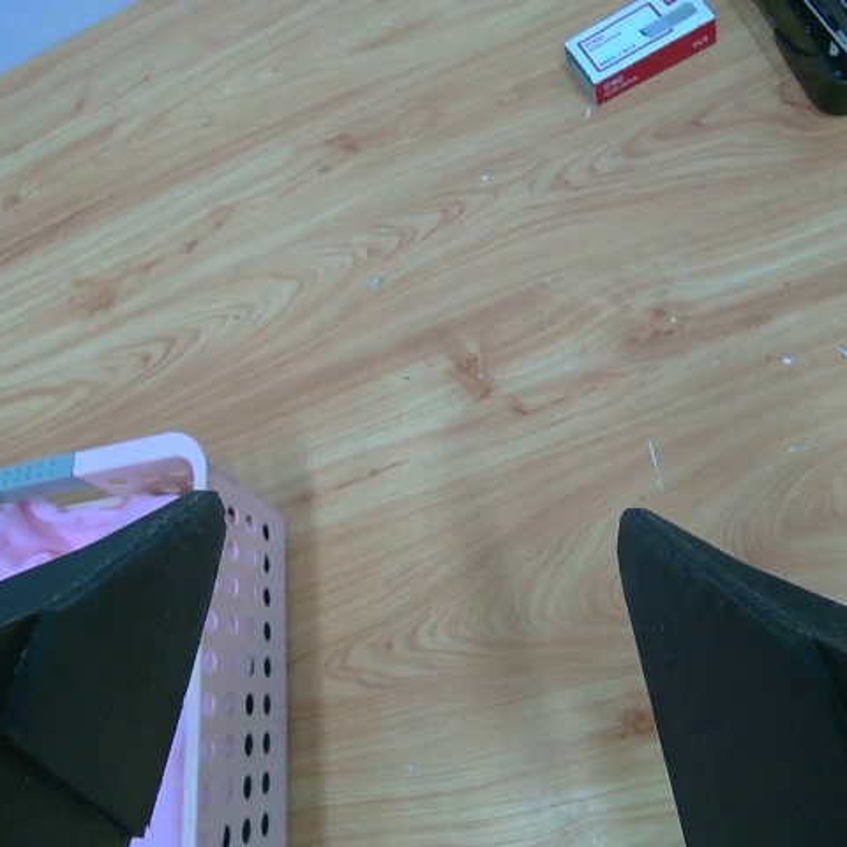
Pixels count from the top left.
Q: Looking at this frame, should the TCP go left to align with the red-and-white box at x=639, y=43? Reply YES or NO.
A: NO
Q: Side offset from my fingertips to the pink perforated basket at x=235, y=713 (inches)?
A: left by 2.7 inches
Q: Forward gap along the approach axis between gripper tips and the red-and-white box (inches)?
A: 12.0 inches
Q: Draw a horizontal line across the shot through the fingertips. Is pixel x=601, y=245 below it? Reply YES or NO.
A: NO
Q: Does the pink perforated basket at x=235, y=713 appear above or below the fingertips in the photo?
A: below
